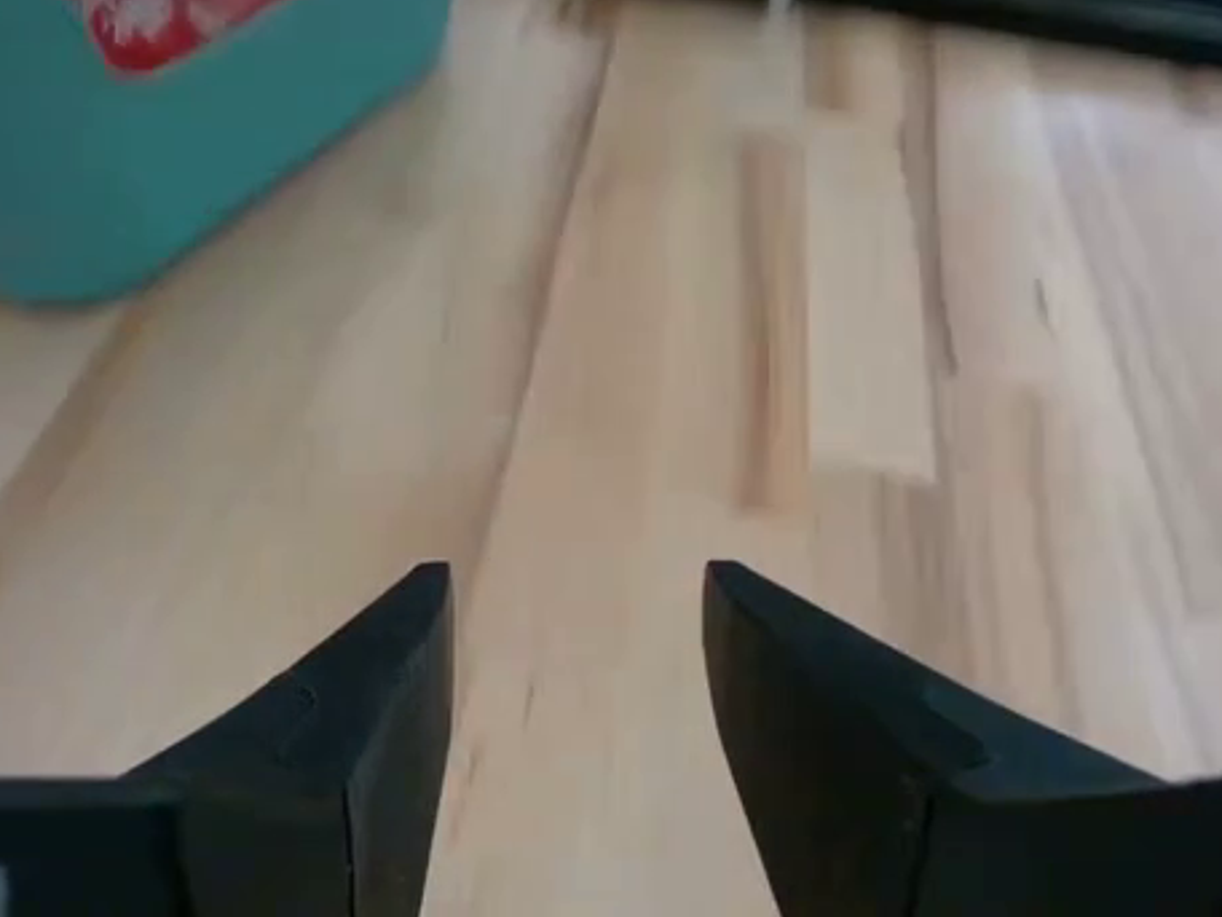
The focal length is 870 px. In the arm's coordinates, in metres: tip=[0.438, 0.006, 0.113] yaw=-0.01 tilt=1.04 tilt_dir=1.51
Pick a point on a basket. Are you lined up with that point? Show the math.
Basket: at (49, 170)
Where the gripper would land, going straight down: (512, 840)
Error right in the image ≈ -0.134 m
Error up in the image ≈ 0.154 m
Image right, in the arm's axes = (cos(yaw), sin(yaw)) = (cos(-0.01), sin(-0.01)) = (1.000, -0.010)
Image up, in the arm's axes = (-sin(yaw), cos(yaw)) = (0.010, 1.000)
Move = error right × image right + error up × image up = -0.134 × (1.000, -0.010) + 0.154 × (0.010, 1.000) = (-0.132, 0.155) m
New position = tip + move = (0.438, 0.006) + (-0.132, 0.155) = (0.306, 0.161) m
Distance to move = √((-0.132)² + 0.155²) = 0.204 m
Lined up (within 0.02 m)? 0.204 ≥ 0.02, so no
